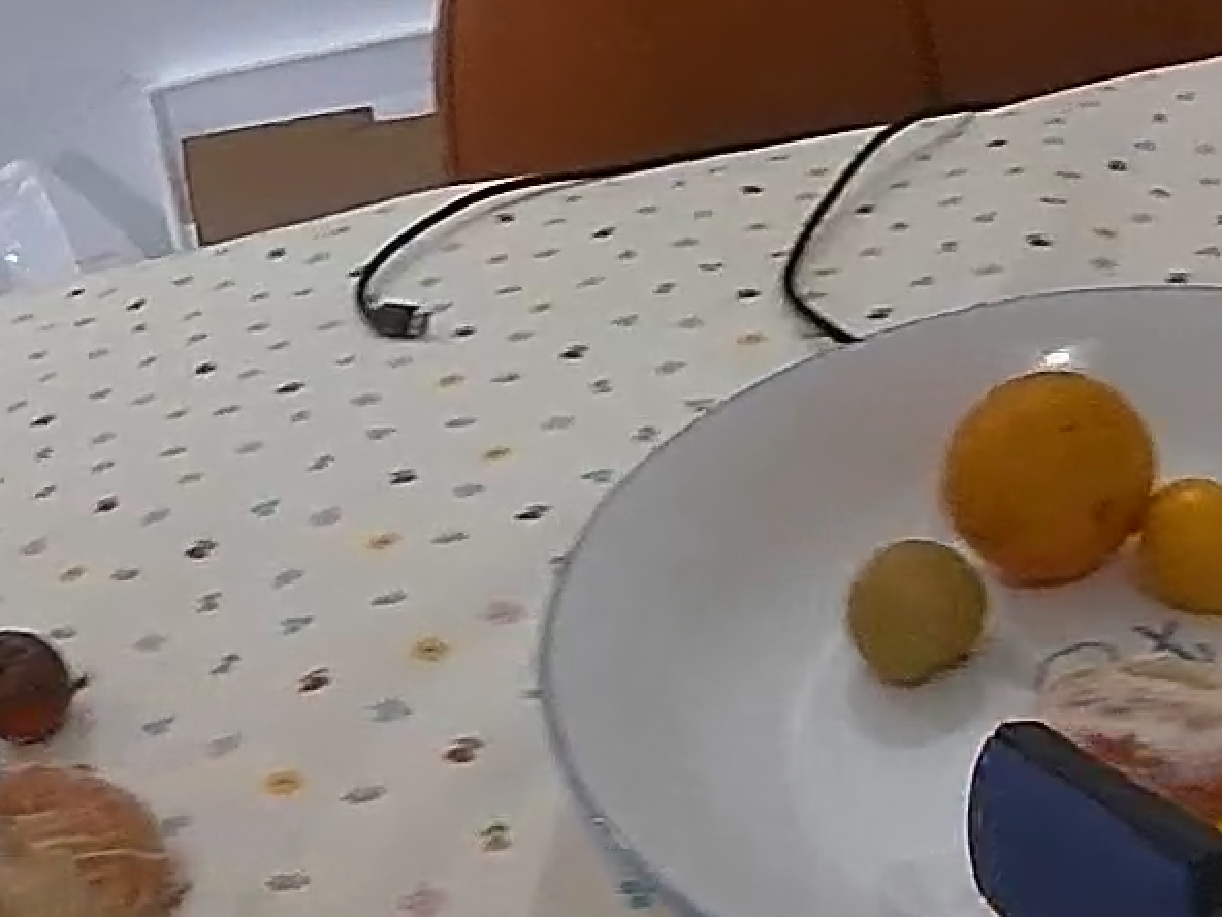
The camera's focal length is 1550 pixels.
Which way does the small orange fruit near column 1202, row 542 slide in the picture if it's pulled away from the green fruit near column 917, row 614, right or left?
right

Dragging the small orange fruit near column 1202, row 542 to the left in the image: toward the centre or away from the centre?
toward the centre

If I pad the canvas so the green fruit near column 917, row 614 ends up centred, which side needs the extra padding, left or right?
right

